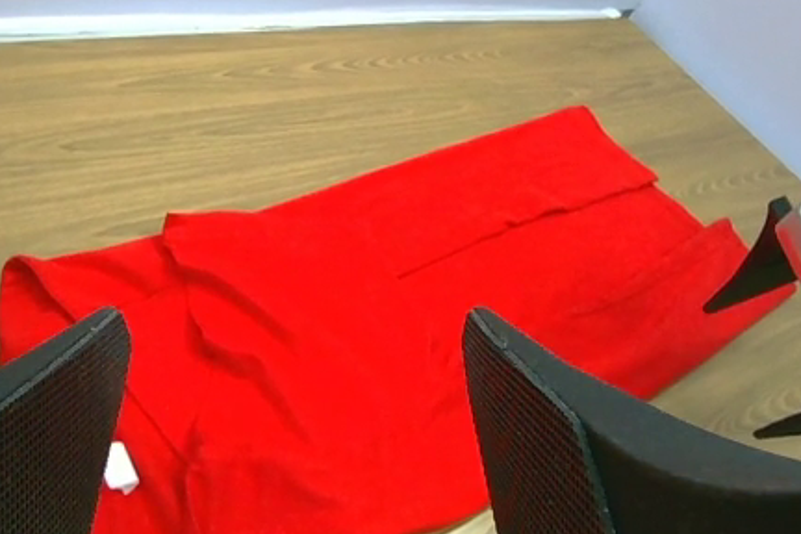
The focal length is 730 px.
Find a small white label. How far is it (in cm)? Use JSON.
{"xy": [125, 475], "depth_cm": 39.8}
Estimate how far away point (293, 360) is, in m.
0.476
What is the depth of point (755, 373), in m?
0.580
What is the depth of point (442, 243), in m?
0.584
